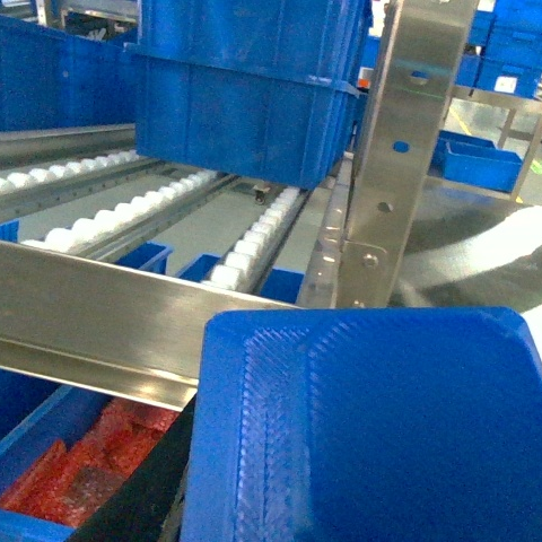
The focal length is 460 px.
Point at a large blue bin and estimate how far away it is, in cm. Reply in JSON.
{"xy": [248, 79], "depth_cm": 69.0}
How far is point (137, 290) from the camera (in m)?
0.29
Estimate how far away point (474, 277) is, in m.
0.68
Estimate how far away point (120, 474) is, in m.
0.69
